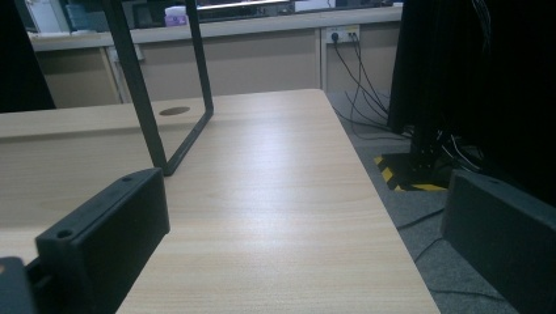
Need depth of the point at (384, 147) from the camera. [meters] Answer in a sentence. The z-distance from the camera to the point at (384, 147) is 1.487 meters.
Which sits further from the lens, the point at (449, 47) or the point at (199, 151)? Answer in a sentence. Seen from the camera, of the point at (199, 151) and the point at (449, 47) the further one is the point at (449, 47).
Compute the depth difference, the point at (209, 132) minus the point at (315, 289). [meters] Answer in a sentence. From the viewpoint, the point at (209, 132) is farther than the point at (315, 289) by approximately 0.256 meters.
Which is farther away in this picture, the point at (119, 155) or the point at (272, 41)? Answer in a sentence. Of the point at (119, 155) and the point at (272, 41), the one farther from the camera is the point at (272, 41).
